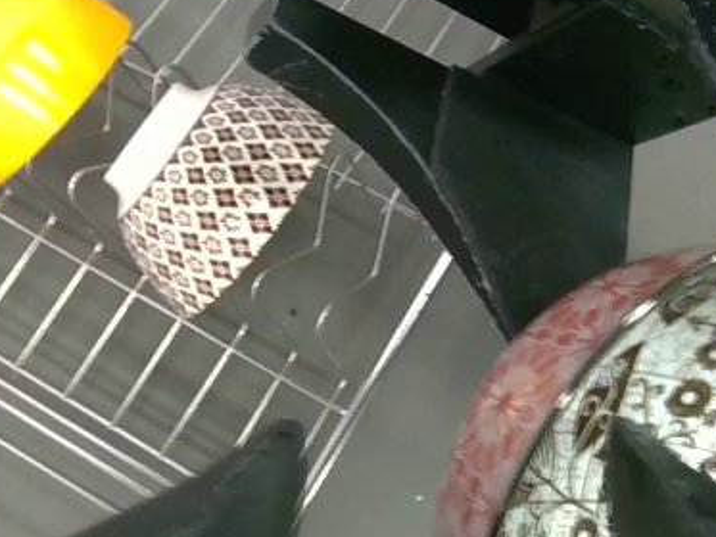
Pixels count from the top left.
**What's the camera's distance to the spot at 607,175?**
Approximately 18.7cm

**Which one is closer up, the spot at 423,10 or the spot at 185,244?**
The spot at 185,244

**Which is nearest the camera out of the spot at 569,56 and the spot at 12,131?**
The spot at 569,56

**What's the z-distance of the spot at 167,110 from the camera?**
Approximately 33.3cm

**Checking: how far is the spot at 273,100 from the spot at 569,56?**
Approximately 19.0cm

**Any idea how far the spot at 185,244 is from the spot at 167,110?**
Approximately 6.0cm

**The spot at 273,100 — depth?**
Approximately 33.2cm

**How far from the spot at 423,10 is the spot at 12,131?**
Approximately 24.9cm

